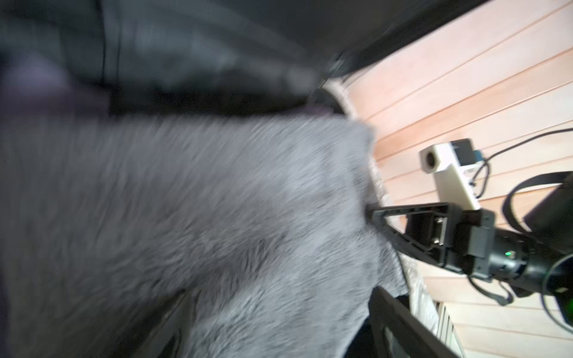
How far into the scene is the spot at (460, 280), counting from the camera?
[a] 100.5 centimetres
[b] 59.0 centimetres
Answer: [b] 59.0 centimetres
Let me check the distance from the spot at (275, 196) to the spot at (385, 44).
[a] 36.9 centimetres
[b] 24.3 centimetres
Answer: [b] 24.3 centimetres
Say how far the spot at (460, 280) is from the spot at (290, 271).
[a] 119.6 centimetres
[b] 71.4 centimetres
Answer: [b] 71.4 centimetres
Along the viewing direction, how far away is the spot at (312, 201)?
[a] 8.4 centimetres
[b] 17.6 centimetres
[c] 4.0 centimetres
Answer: [b] 17.6 centimetres
